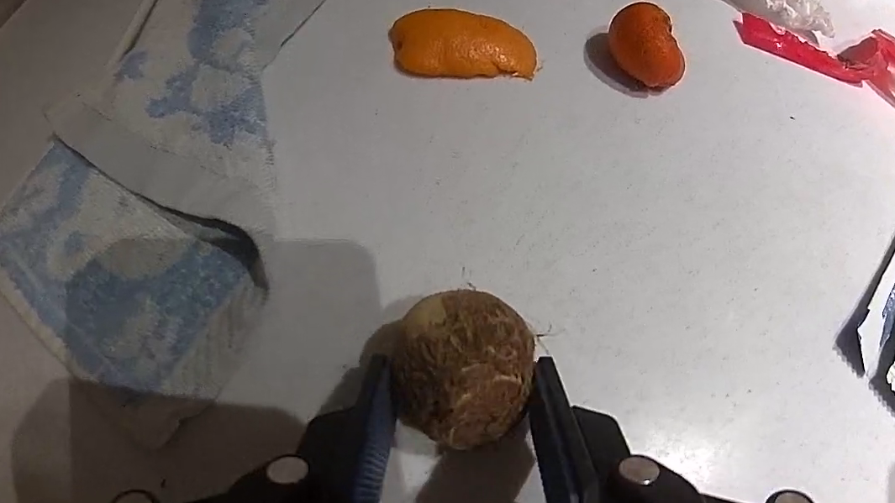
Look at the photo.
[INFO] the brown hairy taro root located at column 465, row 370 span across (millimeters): 30
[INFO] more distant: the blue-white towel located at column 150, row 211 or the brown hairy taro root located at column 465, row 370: blue-white towel
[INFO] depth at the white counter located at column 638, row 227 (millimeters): 156
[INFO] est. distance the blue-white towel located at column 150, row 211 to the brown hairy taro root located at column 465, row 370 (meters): 0.120
